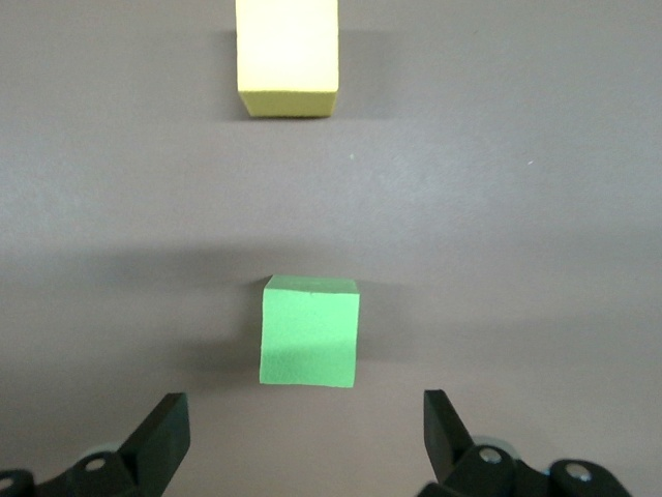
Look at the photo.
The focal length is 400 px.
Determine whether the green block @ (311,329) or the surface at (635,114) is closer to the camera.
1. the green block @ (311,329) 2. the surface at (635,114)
1. the green block @ (311,329)
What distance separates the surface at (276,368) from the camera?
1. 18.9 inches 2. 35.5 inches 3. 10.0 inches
3. 10.0 inches
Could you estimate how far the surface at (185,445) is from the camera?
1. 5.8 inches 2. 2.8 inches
1. 5.8 inches
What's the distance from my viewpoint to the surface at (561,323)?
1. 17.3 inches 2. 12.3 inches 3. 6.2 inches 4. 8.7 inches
2. 12.3 inches
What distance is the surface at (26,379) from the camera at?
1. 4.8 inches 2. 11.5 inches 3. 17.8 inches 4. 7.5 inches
2. 11.5 inches
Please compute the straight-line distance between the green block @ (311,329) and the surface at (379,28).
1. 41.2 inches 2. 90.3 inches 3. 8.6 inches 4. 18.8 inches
3. 8.6 inches
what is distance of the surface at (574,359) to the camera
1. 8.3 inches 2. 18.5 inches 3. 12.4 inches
3. 12.4 inches
